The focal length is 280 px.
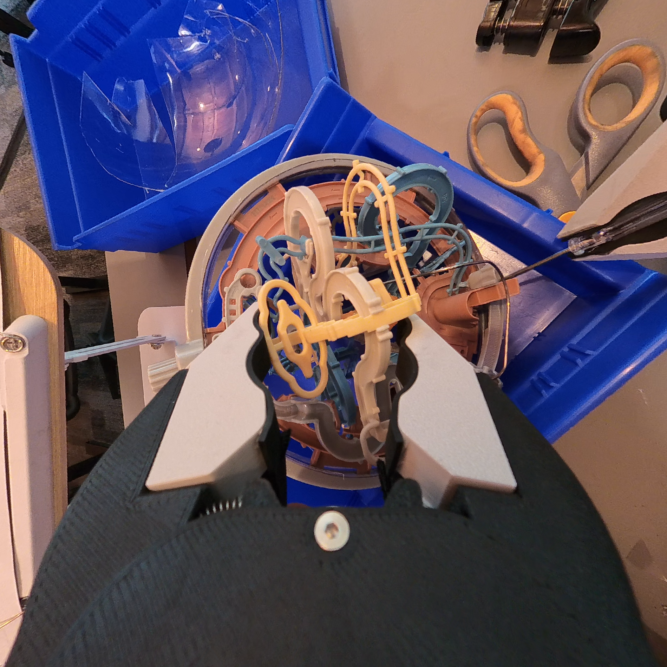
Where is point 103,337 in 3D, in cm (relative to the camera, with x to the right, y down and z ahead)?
(-112.2, 1.7, 138.4)

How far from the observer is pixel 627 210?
0.127 metres

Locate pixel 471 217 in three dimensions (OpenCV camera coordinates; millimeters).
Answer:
(99, -83, 203)

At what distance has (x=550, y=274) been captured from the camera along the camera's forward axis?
0.637 ft

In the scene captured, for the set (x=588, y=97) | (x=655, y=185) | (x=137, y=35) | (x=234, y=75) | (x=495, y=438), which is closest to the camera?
(x=495, y=438)

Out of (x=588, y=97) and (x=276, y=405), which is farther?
(x=588, y=97)

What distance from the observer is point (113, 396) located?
1581 millimetres

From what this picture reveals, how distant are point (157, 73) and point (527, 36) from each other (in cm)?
33.5

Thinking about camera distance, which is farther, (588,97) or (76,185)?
(76,185)

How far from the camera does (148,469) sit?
0.063m

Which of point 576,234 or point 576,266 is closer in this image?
point 576,234

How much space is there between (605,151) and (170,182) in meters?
0.378

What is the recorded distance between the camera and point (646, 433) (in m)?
0.200

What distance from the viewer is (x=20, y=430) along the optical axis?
184 mm

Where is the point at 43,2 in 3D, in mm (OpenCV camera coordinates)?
(-265, -302, 261)

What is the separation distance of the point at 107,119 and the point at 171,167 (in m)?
0.084

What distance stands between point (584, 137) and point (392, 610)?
285 millimetres

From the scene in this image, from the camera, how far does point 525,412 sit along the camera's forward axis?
15.9cm

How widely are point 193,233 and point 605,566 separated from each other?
368mm

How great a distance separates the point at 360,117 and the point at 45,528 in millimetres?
366

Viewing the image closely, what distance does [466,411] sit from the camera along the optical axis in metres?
0.076

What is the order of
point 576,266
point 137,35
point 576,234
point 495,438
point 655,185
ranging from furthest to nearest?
point 137,35
point 576,266
point 576,234
point 655,185
point 495,438

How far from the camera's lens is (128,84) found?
309mm
